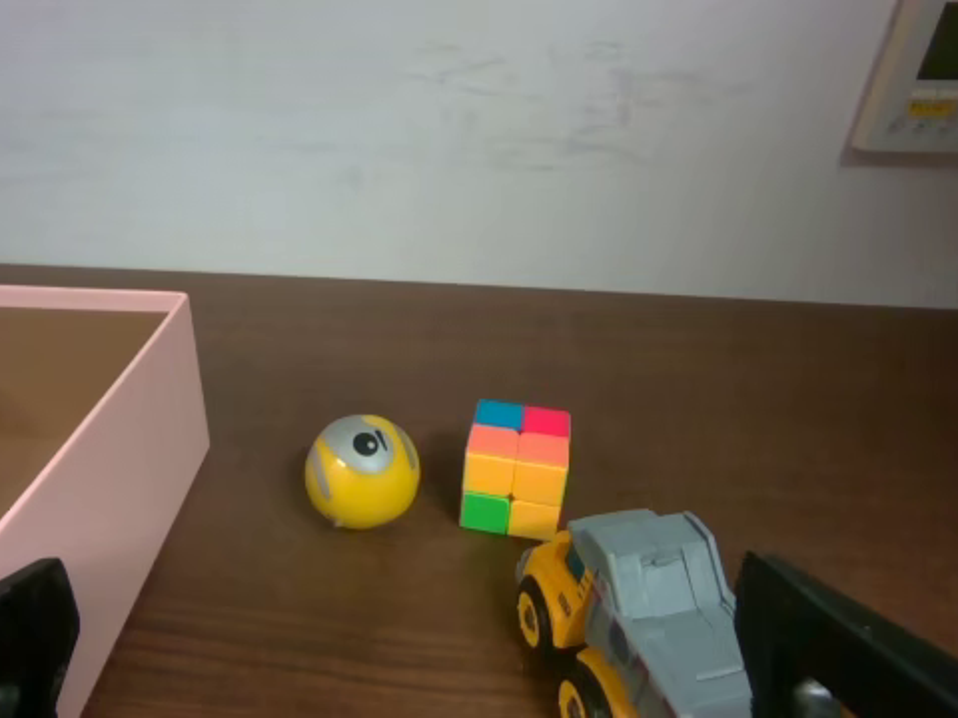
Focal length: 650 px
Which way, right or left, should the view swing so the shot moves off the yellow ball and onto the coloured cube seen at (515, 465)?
Right.
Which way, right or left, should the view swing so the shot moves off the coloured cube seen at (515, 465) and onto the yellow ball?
Left.
